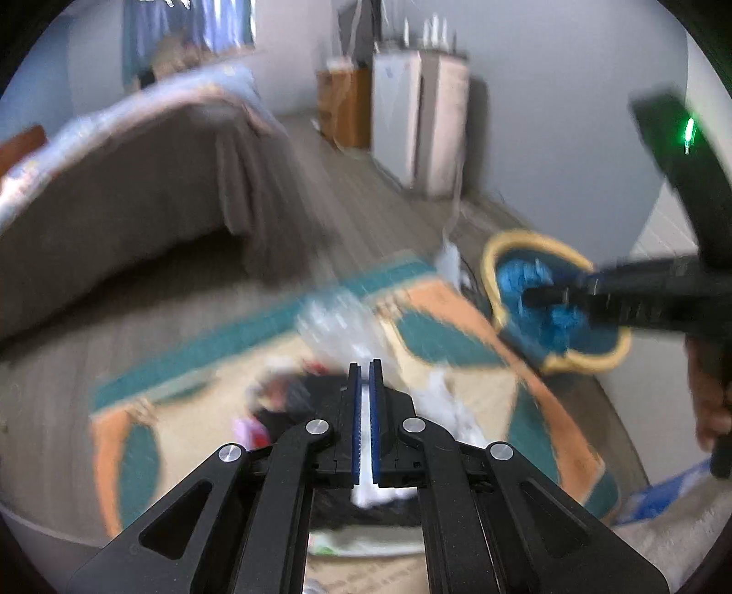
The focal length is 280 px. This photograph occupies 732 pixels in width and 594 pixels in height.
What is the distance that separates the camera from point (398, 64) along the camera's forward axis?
2.375 ft

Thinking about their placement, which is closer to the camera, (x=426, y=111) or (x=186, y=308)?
(x=186, y=308)

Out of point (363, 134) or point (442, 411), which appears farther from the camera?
point (363, 134)

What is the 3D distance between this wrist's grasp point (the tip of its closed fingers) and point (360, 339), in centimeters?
13.5

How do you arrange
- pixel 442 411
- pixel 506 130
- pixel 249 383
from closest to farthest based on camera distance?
pixel 442 411 → pixel 249 383 → pixel 506 130

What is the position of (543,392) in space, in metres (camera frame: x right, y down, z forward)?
(0.191, 0.098, 0.250)

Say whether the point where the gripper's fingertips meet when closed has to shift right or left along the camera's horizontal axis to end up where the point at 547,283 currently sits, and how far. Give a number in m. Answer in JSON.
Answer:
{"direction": "right", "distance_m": 0.111}

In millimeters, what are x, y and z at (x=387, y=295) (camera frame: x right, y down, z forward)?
(25, -8, 341)

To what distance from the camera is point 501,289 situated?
17.7 cm

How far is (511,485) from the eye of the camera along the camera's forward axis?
0.167ft

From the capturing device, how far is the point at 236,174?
53.8 centimetres

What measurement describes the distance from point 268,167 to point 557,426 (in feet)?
2.71

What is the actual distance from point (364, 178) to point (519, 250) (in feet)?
3.02

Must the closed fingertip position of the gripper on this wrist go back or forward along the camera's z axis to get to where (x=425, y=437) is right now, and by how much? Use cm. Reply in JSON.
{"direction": "back", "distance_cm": 5.9}

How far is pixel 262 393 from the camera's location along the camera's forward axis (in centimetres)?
23.5

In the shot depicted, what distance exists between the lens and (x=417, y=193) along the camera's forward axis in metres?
1.03

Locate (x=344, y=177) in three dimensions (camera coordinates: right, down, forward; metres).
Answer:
(-0.100, -0.557, 1.179)

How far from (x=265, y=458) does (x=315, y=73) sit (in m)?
3.33

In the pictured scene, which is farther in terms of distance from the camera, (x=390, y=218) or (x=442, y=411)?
(x=390, y=218)

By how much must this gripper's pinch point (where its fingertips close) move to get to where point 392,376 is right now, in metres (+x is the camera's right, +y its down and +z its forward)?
(0.025, 0.037, 0.134)

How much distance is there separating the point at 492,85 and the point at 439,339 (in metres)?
0.97

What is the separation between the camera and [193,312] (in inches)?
24.84

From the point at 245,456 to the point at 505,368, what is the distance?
279 mm

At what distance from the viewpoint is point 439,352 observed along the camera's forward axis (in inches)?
11.56

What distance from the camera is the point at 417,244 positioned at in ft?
2.71

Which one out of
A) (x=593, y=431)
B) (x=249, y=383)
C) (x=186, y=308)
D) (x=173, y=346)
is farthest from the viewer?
(x=186, y=308)

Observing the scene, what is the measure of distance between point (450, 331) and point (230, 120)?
0.60 meters
